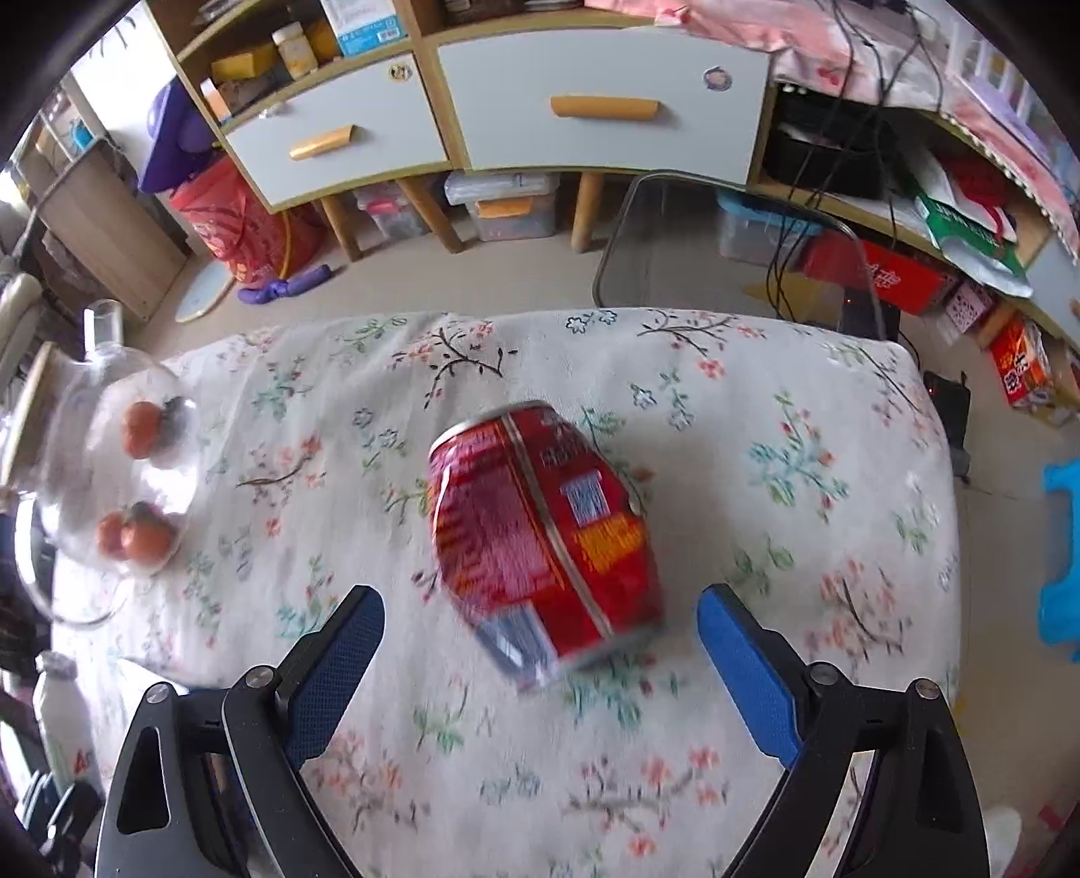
Q1. How wide does the hand have to open to take the red can at (541, 534)?
A) 6.3 cm
B) 1.8 cm
C) 11.9 cm
D) 3.4 cm
A1. A) 6.3 cm

Q2. Looking at this photo, what's the depth of the red can at (541, 534)?
A) 11.8 cm
B) 25.1 cm
A2. A) 11.8 cm

